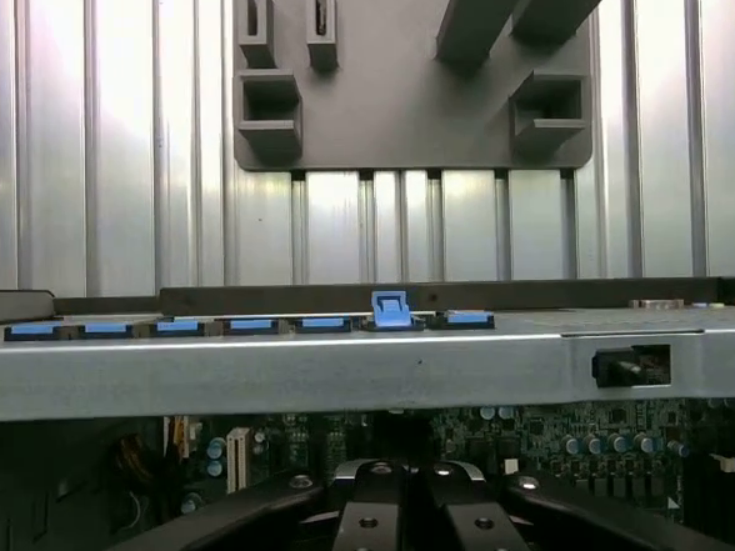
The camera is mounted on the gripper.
How far is it from the surface at (404, 357) over to the surface at (661, 64)?
A. 125.2cm
B. 28.8cm
C. 60.0cm
B. 28.8cm
What's the depth of the surface at (305, 240) in this frame?
A. 28.9cm
B. 52.4cm
A. 28.9cm
Tell me how far it is between the surface at (0, 35) and the surface at (305, 240).
A. 21.5cm
B. 46.9cm
C. 9.9cm
A. 21.5cm
the depth at the surface at (661, 64)?
A. 20.9cm
B. 29.6cm
C. 41.9cm
B. 29.6cm
Is the surface at (493, 394) in excess of 7cm from the lens?
A. No
B. Yes
B. Yes
How far is it from the surface at (599, 155) over to the surface at (493, 394)?
A. 23.0cm
B. 7.7cm
C. 39.7cm
D. 13.3cm
A. 23.0cm
